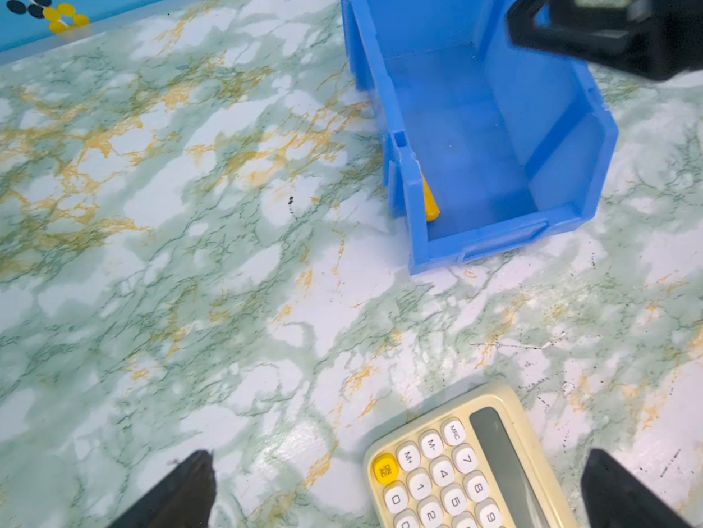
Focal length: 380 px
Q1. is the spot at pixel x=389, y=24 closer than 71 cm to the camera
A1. Yes.

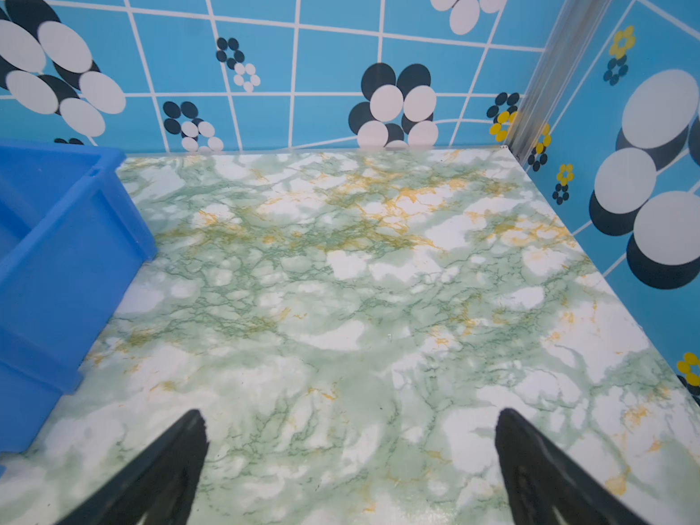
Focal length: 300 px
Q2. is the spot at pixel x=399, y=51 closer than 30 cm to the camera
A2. No.

